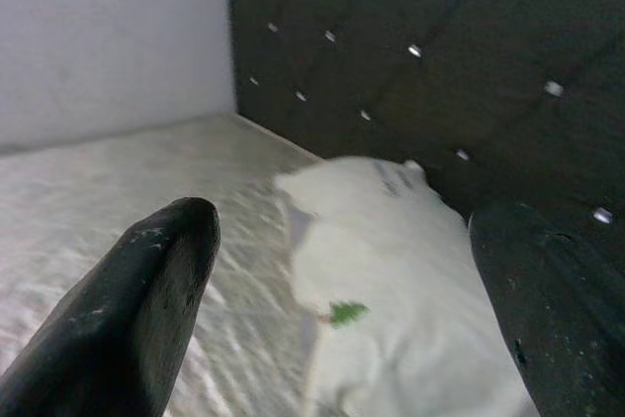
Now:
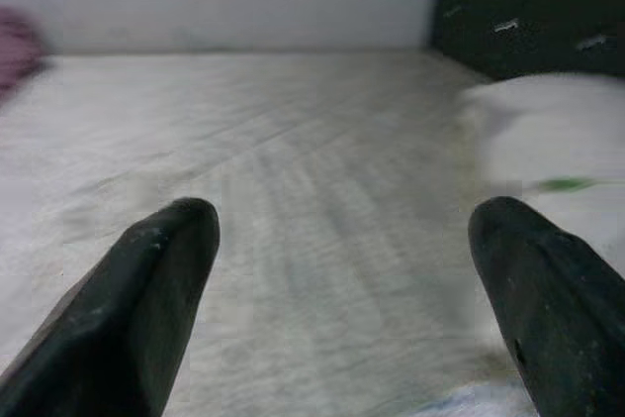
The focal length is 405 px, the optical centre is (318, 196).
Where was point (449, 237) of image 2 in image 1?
[276, 353]
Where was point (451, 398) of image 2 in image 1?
out of view
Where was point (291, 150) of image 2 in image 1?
hidden
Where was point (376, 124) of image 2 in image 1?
hidden
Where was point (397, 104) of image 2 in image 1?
[216, 193]
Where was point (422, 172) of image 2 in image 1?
[247, 278]
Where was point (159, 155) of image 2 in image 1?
out of view
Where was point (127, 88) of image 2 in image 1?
out of view
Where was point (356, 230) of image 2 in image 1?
[189, 377]
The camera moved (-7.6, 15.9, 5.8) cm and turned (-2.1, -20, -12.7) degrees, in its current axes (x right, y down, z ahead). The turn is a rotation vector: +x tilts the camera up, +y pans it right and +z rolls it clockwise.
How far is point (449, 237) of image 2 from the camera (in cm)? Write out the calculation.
In image 1: (276, 353)
Lens distortion: small
With the camera's turn undone = (276, 353) rotated by (2.1, 20, 12.7) degrees = (386, 340)
Shift in y = 340 - 237 = 103 px
Pixels from centre = 340 - 196 = 144 px
Depth = (focal length * move down - pixels from centre * move ahead) / shift = (405 * 15.9 - 144 * 5.8) / 103 = (6439.5 - 835.2) / 103 = 5604.3 / 103 = 54.4 cm
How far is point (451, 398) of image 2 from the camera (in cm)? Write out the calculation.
In image 1: out of view, so can't triangulate
Depth by eye ≈ 34.6 cm
